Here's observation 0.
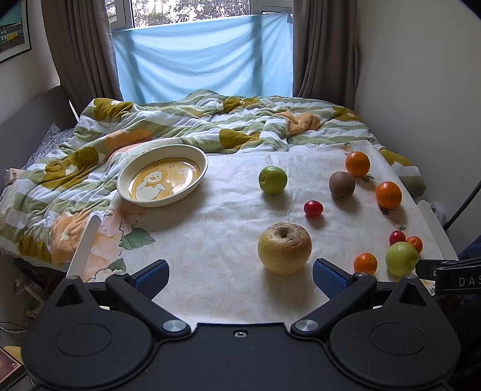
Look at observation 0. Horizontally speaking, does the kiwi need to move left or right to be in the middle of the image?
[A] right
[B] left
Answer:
[B] left
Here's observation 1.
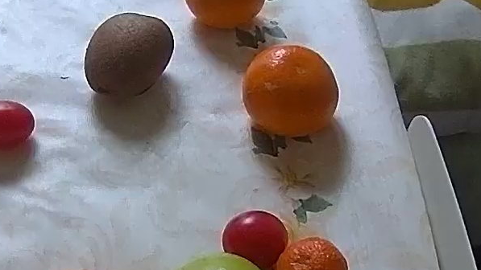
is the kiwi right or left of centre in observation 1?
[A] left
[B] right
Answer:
[A] left
